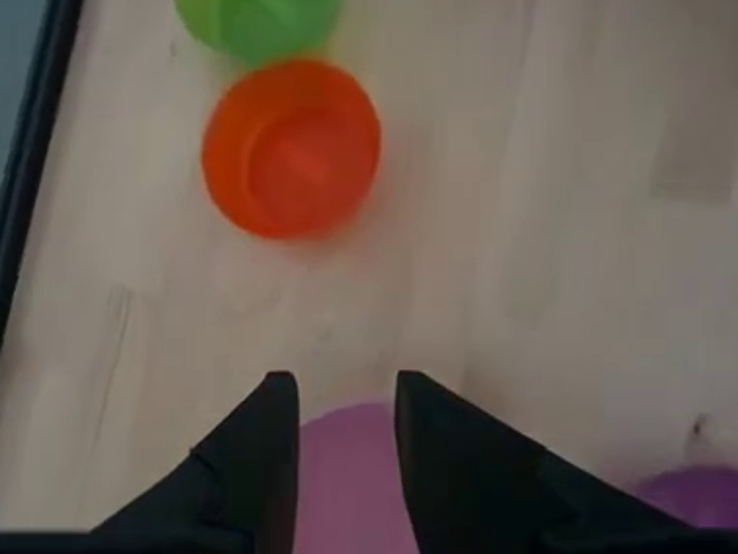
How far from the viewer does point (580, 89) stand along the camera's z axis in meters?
0.42

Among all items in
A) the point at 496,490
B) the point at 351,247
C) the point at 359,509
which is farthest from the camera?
the point at 351,247

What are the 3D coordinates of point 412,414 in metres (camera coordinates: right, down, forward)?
(0.006, 0.020, 0.094)

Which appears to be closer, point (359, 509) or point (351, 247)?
point (359, 509)

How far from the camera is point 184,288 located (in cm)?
44.6

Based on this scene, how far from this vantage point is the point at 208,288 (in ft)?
1.45

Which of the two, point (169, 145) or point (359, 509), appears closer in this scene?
point (359, 509)

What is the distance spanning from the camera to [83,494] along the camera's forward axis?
44.0 cm

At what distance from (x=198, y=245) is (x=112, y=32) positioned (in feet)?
0.62

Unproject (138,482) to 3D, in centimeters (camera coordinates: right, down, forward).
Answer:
(-16.5, 14.7, 43.4)

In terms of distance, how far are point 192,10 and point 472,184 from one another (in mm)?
234

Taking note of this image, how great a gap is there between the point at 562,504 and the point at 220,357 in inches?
15.46

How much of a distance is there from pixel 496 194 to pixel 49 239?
332mm

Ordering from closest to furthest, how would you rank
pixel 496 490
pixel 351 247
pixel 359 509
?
pixel 496 490, pixel 359 509, pixel 351 247

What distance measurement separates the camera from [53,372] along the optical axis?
1.492 ft

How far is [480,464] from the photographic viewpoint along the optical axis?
7.3 cm

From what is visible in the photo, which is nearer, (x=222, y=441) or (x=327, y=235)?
(x=222, y=441)

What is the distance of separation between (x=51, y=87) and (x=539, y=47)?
1.180 feet

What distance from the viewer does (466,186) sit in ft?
1.39

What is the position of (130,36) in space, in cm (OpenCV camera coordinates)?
(-18.6, -18.8, 47.7)

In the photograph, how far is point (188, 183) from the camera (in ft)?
1.49

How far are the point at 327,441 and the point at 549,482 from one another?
303 millimetres

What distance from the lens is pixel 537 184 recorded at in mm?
417
